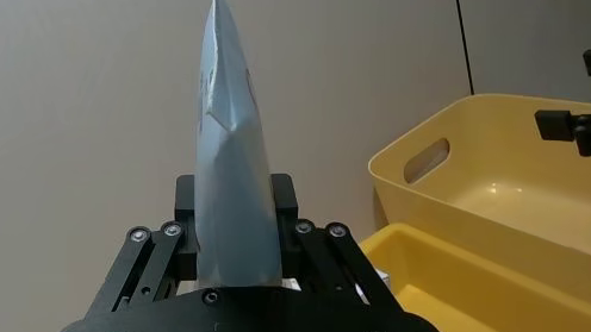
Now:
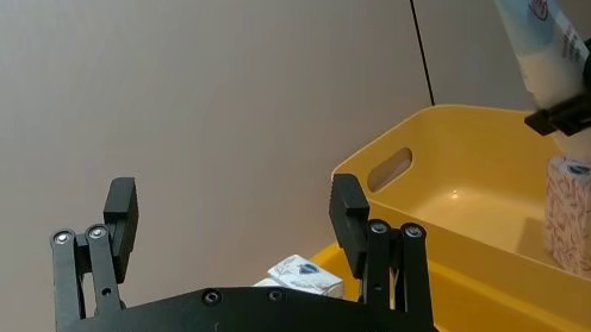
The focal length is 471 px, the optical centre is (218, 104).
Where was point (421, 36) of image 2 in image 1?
[462, 20]
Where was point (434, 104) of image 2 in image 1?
[473, 92]
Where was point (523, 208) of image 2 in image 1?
[567, 203]
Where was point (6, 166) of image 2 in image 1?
[34, 151]
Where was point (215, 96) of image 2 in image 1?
[251, 81]
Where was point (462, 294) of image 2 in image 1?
[518, 293]
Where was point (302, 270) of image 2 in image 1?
hidden
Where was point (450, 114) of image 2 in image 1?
[491, 103]
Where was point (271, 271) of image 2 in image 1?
hidden
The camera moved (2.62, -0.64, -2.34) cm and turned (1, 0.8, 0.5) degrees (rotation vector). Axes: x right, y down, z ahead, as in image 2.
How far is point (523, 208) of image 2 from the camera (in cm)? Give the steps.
Same point in image 1: (567, 203)
Lens distortion: too large to triangulate
Estimated depth ≈ 52.9 cm
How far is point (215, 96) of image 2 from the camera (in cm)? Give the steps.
Same point in image 1: (251, 81)
Lens distortion: small
Without the rotation = (251, 81) rotated by (-1, -0.8, -0.5) degrees = (244, 89)
Shift in x = 244 - 215 = 29 px
Pixels from centre = 244 - 218 = 26 px
Depth = (focal length · move right - pixels from centre · move ahead) / shift = (471 · 2.62 - 26 · (-2.34)) / 29 = (1234.02 - (-60.84)) / 29 = 1294.86 / 29 = 44.7 cm
